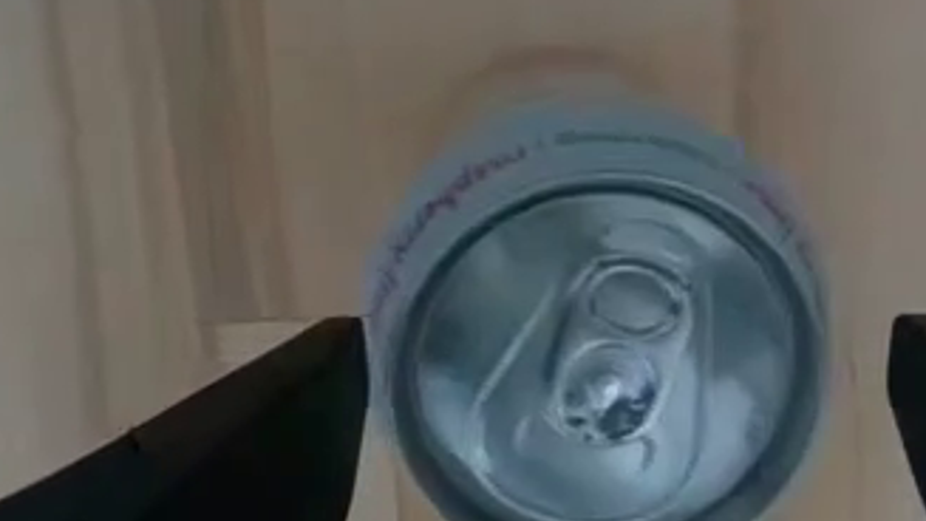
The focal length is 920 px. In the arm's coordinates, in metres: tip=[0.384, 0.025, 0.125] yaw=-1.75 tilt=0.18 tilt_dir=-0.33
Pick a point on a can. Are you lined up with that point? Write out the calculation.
Can: at (601, 361)
Where the gripper would land: (617, 355)
Offset right in the image ~ -0.002 m
Offset up in the image ~ 0.000 m
Image right, in the arm's axes = (cos(yaw), sin(yaw)) = (cos(-1.75), sin(-1.75)) = (-0.178, -0.984)
Image up, in the arm's axes = (-sin(yaw), cos(yaw)) = (0.984, -0.178)
Move = offset right * image right + offset up * image up = -0.002 * (-0.178, -0.984) + 0.000 * (0.984, -0.178) = (0.000, 0.002) m
Goal = tip + move = (0.384, 0.025) + (0.000, 0.002) = (0.384, 0.027) m
Length of the move = sqrt(0.000**2 + 0.002**2) = 0.002 m
Lined up (within 0.02 m)? 0.002 < 0.02, so yes
